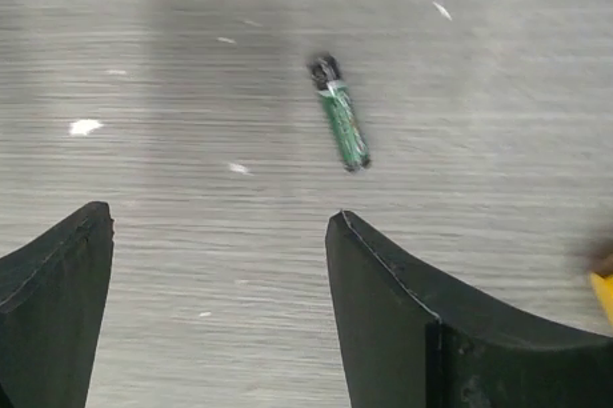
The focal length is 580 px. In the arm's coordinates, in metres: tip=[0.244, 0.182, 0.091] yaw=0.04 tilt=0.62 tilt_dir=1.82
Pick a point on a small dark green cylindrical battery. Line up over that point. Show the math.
Small dark green cylindrical battery: at (331, 84)
Spot straight below the gripper: (252, 142)
Gap right in the image ≈ 0.030 m
Gap up in the image ≈ 0.025 m
Image right, in the arm's axes = (cos(yaw), sin(yaw)) = (cos(0.04), sin(0.04)) = (0.999, 0.040)
Image up, in the arm's axes = (-sin(yaw), cos(yaw)) = (-0.040, 0.999)
Move = gap right × image right + gap up × image up = 0.030 × (0.999, 0.040) + 0.025 × (-0.040, 0.999) = (0.029, 0.026) m
Goal = tip + move = (0.244, 0.182) + (0.029, 0.026) = (0.273, 0.208) m
Distance to move = √(0.029² + 0.026²) = 0.039 m
Lined up before moving (within 0.02 m)? 0.039 ≥ 0.02, so no
